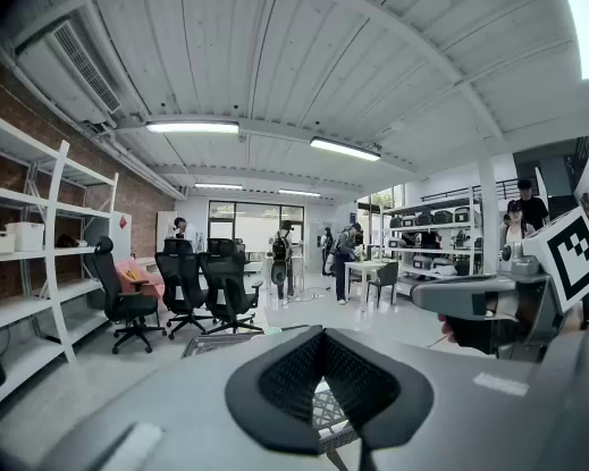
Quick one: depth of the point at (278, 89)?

About 1.72 meters

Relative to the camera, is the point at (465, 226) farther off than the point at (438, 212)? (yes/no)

No

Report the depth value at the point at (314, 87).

About 1.67 meters

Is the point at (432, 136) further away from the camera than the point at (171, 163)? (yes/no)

No

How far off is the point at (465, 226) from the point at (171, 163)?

About 5.91 meters

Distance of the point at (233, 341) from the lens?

About 0.73 meters

